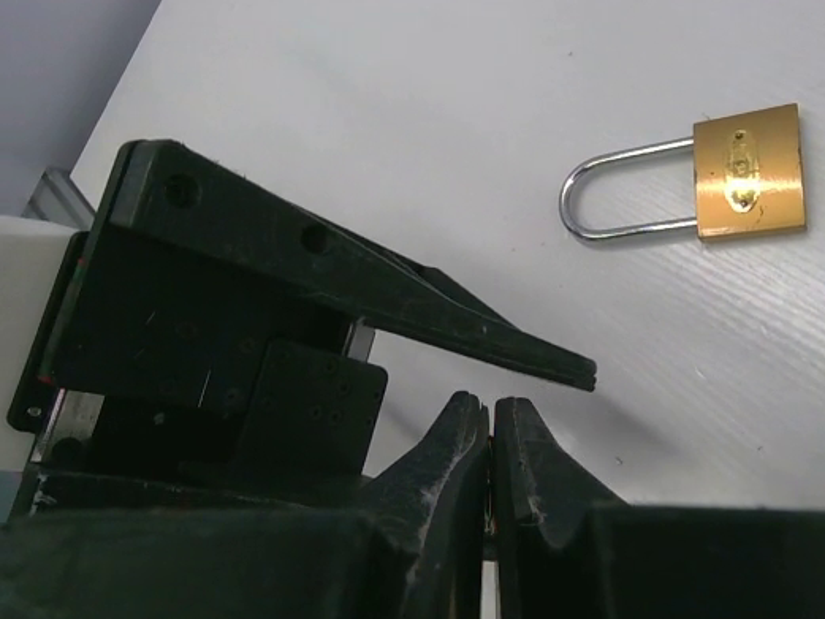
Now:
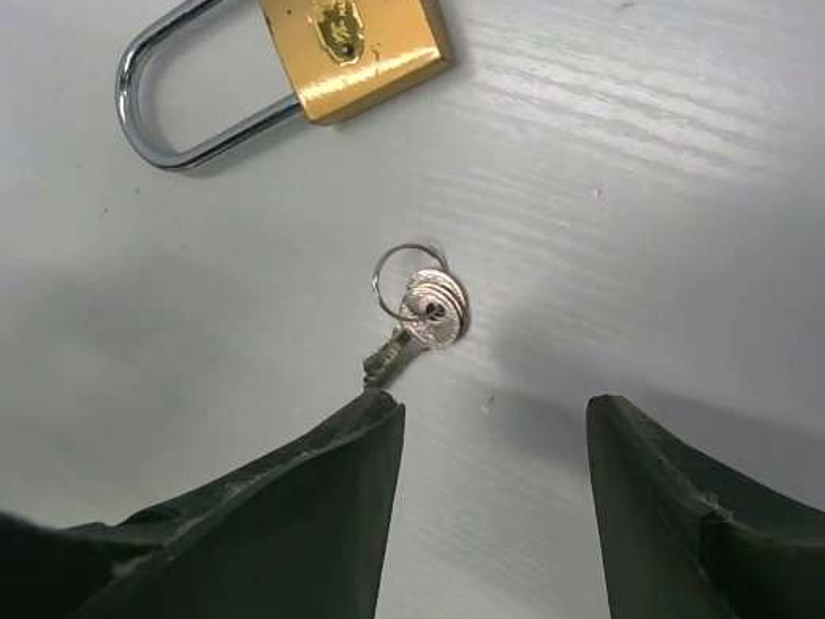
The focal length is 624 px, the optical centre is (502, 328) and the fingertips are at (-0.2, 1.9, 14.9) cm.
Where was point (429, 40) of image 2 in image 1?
[800, 214]
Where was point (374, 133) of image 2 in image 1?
[730, 254]
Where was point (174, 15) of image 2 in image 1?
[621, 154]
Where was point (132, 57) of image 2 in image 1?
[585, 169]
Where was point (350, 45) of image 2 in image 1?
[746, 201]
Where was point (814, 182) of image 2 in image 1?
out of view
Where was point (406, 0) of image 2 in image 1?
[793, 189]
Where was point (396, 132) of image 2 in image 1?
[746, 258]
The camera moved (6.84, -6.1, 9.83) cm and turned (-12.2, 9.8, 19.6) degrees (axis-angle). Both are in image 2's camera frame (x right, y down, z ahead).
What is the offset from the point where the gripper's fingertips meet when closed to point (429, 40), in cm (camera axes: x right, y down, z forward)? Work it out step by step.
In image 1: (800, 214)
Lens distortion: small
Corrected for the turn = (800, 214) rotated by (12.2, -9.8, -19.6) degrees = (619, 3)
Parallax in x = 619 − 429 = 190 px
Pixels from centre = 619 − 502 = 117 px
Depth = (focal length × move right − pixels from centre × move ahead) / parallax = (624 × 6.84 − 117 × 9.83) / 190 = (4268.16 − 1150.11) / 190 = 3118.05 / 190 = 16.4 cm
Right of the camera = (x − centre x) × depth / focal length = (429 − 502) × 16.4 / 624 = -1.9 cm
Down from the camera = (y − centre y) × depth / focal length = (40 − 328) × 16.4 / 624 = -7.6 cm
From the fingertips = (right, down, depth) − fingertips = (-1.9, -7.6, 16.4) − (-0.2, 1.9, 14.9) = (-1.7, -9.5, 1.5) cm
Between the fingers? no
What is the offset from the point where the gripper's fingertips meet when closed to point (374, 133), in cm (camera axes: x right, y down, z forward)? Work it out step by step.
In image 1: (730, 254)
Lens distortion: small
Corrected for the turn = (730, 254) rotated by (12.2, -9.8, -19.6) degrees = (566, 65)
Parallax in x = 566 − 374 = 192 px
Pixels from centre = 566 − 502 = 64 px
Depth = (focal length × move right − pixels from centre × move ahead) / parallax = (624 × 6.84 − 64 × 9.83) / 192 = (4268.16 − 629.12) / 192 = 3639.04 / 192 = 19.0 cm
Right of the camera = (x − centre x) × depth / focal length = (374 − 502) × 19.0 / 624 = -3.9 cm
Down from the camera = (y − centre y) × depth / focal length = (133 − 328) × 19.0 / 624 = -5.9 cm
From the fingertips = (right, down, depth) − fingertips = (-3.9, -5.9, 19.0) − (-0.2, 1.9, 14.9) = (-3.7, -7.8, 4.1) cm
Between the fingers? no
